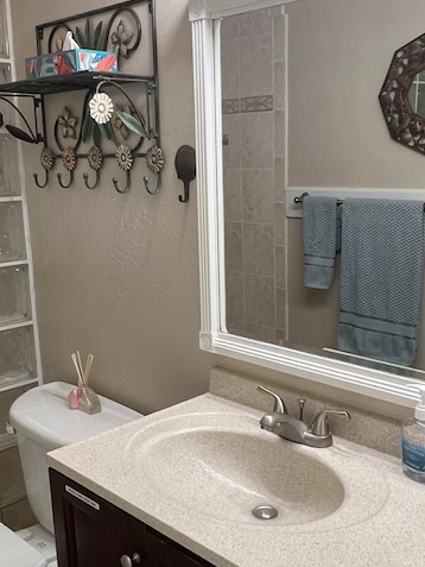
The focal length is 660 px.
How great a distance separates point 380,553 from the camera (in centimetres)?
95

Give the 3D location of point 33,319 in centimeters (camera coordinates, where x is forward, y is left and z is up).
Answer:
(220, 60, -12)

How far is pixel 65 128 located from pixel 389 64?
1.00 metres

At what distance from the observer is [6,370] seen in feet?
7.07

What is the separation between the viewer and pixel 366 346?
4.36 feet

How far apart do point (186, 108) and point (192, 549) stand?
0.99 meters

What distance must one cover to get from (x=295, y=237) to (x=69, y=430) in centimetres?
80

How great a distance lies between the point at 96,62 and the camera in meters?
1.61

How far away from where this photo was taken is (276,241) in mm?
1489

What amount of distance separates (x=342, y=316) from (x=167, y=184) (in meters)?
0.56

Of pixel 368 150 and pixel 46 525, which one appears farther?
pixel 46 525

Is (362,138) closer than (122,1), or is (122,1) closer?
(362,138)

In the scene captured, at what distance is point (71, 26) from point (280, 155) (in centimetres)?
77

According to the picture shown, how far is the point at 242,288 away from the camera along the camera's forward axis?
1557mm

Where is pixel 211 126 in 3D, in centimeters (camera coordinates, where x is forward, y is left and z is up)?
(151, 0, 35)

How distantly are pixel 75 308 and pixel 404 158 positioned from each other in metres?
1.15

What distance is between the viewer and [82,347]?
203 centimetres

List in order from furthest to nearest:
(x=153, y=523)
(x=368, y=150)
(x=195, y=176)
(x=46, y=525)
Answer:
(x=46, y=525), (x=195, y=176), (x=368, y=150), (x=153, y=523)

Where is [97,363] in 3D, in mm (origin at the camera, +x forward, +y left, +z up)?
(1986, 347, -242)

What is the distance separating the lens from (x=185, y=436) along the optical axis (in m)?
1.40

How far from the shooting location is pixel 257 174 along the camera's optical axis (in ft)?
4.88

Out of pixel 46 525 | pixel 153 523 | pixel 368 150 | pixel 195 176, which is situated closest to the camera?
pixel 153 523

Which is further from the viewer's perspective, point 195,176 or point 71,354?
point 71,354
